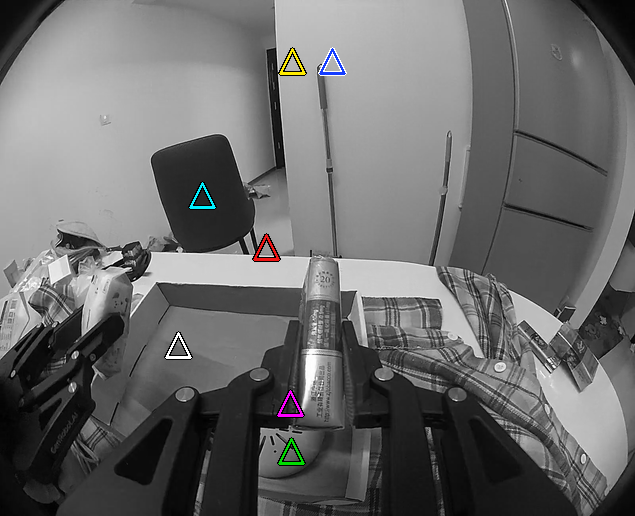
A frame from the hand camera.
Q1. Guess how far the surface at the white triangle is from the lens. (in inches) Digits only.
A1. 8.9

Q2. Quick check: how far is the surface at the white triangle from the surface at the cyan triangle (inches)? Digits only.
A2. 33.5

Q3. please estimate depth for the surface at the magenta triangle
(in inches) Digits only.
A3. 2.7

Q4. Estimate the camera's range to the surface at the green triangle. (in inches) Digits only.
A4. 5.2

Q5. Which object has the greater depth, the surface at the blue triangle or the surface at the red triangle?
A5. surface at the red triangle

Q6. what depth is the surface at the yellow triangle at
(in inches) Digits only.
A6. 35.2

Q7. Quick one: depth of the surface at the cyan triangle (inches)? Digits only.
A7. 36.0

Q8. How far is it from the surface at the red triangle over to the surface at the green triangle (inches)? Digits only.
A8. 76.0

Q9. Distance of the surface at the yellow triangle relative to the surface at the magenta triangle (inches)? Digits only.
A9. 53.0

